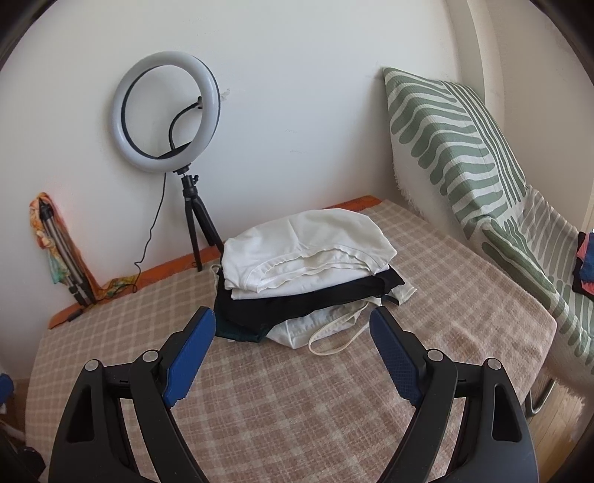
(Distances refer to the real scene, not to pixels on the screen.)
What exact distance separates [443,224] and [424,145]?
0.719 feet

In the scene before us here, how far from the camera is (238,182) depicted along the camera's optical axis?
53.0cm

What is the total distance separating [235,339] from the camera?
1.033 ft

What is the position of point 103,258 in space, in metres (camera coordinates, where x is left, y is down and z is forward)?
(0.514, 0.034, 0.460)

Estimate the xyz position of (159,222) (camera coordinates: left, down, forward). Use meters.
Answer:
(0.331, -0.057, 0.495)

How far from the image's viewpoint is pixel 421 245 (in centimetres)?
48.0

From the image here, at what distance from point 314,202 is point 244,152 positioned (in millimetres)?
247

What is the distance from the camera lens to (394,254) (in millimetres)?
334

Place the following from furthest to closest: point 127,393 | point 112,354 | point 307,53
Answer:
1. point 307,53
2. point 112,354
3. point 127,393

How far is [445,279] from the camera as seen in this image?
1.297 ft

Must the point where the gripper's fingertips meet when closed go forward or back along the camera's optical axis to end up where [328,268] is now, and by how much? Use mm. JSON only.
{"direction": "forward", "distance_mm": 199}

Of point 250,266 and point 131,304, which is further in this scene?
point 131,304

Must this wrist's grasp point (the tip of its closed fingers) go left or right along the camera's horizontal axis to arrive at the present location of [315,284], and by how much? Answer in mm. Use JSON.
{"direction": "right", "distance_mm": 29}

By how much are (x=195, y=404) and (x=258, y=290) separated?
0.208m

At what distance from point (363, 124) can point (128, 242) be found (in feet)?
2.349

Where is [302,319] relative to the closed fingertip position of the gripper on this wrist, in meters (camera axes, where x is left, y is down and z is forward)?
(-0.014, 0.078, 0.213)

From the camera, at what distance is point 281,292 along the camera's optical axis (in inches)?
12.15

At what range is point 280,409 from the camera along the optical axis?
25.1 cm

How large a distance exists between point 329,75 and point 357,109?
0.422ft

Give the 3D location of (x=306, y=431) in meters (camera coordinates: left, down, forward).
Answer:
(-0.017, 0.239, 0.223)

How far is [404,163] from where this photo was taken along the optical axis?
567 millimetres

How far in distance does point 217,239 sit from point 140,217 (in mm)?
213

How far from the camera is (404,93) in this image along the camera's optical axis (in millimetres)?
487

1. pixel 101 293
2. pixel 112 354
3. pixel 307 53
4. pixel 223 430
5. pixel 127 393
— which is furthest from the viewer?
pixel 101 293

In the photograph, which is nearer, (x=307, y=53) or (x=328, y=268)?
(x=328, y=268)

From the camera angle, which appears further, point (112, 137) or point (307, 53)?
point (307, 53)

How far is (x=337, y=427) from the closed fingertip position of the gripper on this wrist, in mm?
225
